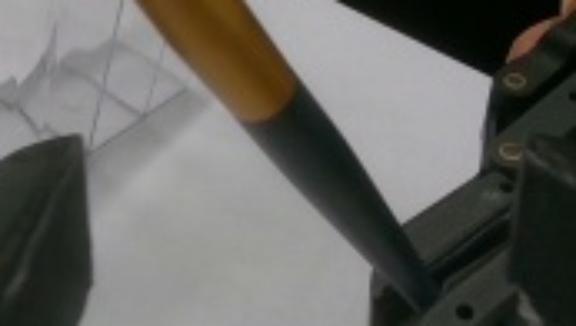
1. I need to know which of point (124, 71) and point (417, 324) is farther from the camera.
Point (124, 71)
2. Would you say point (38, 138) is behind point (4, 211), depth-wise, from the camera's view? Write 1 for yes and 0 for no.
1
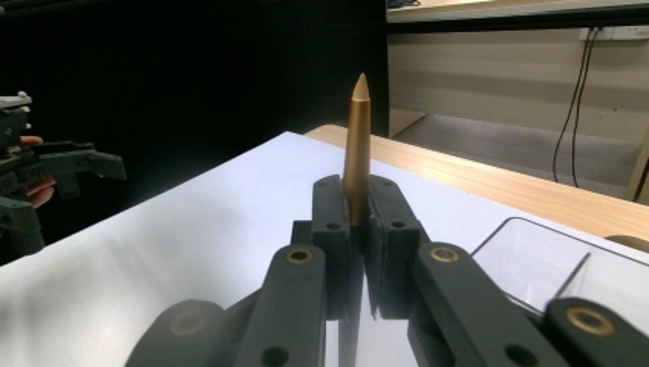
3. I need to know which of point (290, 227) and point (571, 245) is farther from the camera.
Point (290, 227)
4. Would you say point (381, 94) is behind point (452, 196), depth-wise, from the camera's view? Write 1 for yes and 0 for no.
1
